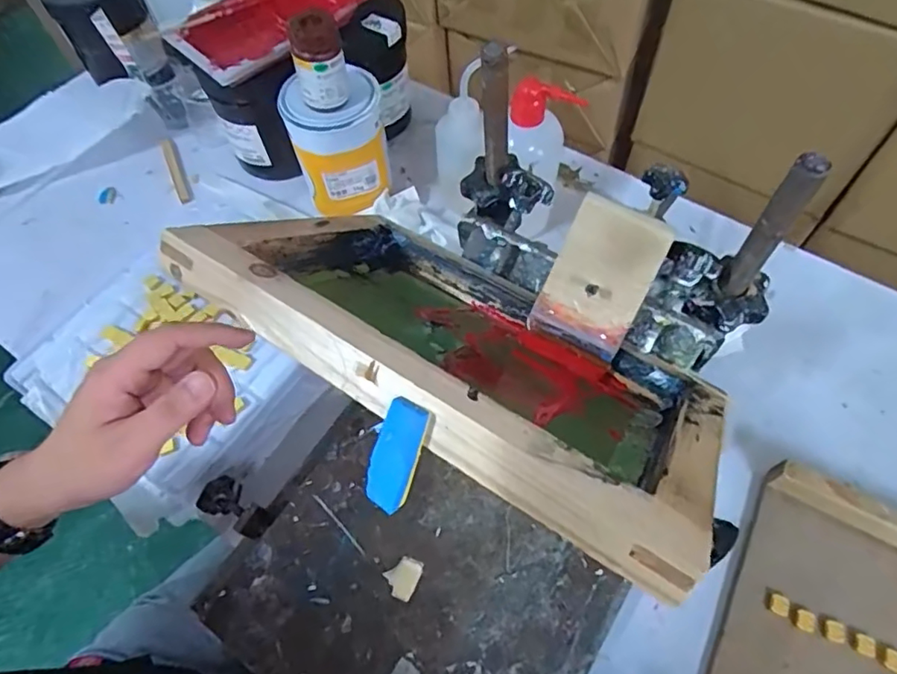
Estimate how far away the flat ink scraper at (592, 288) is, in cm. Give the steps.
Edge pixels: (633, 209), (571, 342)
Physical size ≈ 9.5 cm
Size in pixels = sqrt((633 - 571)^2 + (342 - 209)^2) = 147 px
Focal length ≈ 560 px
Distance = focal length * physical size / size in pixels = 560 * 9.5 / 147 = 36.2 cm
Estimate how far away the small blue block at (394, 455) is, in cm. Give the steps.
Edge pixels: (411, 402), (379, 507)
Physical size ≈ 5.0 cm
Size in pixels = sqrt((411 - 379)^2 + (507 - 402)^2) = 110 px
Distance = focal length * physical size / size in pixels = 560 * 5.0 / 110 = 25.5 cm
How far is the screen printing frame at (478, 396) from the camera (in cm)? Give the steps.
Edge pixels: (169, 230), (709, 560)
Physical size ≈ 37.7 cm
Size in pixels = sqrt((709 - 169)^2 + (560 - 230)^2) = 633 px
Distance = focal length * physical size / size in pixels = 560 * 37.7 / 633 = 33.4 cm
